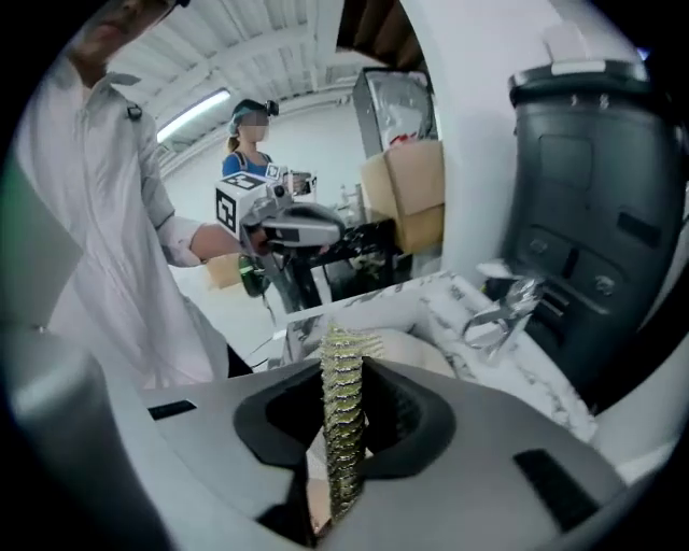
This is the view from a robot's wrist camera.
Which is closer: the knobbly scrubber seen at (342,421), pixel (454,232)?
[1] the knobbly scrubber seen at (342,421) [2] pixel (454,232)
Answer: 1
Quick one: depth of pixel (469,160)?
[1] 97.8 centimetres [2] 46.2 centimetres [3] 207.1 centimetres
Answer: 2
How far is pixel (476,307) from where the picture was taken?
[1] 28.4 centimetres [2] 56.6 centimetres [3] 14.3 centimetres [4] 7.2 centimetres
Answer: 1
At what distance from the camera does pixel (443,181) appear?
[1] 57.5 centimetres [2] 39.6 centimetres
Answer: 1
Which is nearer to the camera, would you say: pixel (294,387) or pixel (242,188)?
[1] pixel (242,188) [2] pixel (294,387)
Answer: 2
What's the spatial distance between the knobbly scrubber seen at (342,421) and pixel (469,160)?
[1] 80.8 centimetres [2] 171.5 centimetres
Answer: 1
